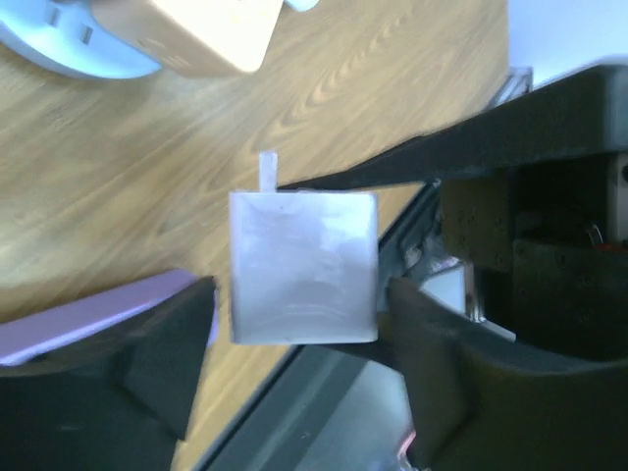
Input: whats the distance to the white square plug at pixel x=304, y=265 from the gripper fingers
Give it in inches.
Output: 0.5 in
